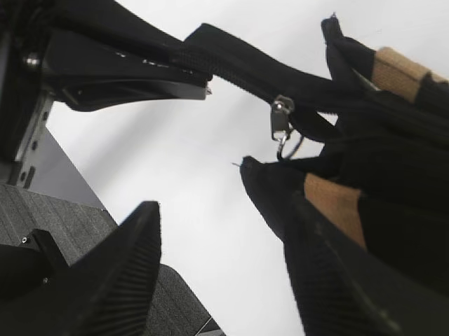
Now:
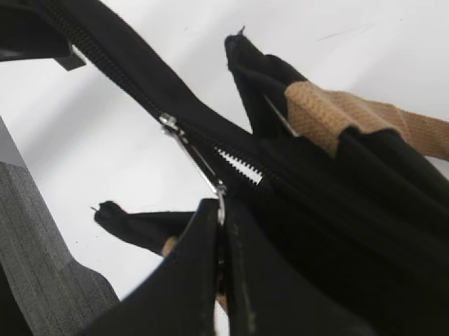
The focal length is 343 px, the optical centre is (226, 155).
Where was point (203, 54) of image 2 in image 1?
hidden
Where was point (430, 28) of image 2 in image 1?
out of view
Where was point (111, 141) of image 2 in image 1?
[172, 149]
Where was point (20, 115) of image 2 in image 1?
[83, 136]
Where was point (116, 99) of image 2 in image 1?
[174, 112]
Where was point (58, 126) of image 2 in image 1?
[121, 141]
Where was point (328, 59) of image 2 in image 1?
hidden
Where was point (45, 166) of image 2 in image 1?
[112, 177]
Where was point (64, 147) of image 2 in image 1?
[128, 159]
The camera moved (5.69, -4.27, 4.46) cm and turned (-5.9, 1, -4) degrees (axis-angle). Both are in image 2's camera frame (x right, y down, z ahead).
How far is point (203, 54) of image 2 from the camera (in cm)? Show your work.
Same point in image 1: hidden, so can't triangulate
Depth ≈ 36.6 cm
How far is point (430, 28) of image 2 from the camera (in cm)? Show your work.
Same point in image 1: out of view, so can't triangulate
Depth ≈ 28.1 cm
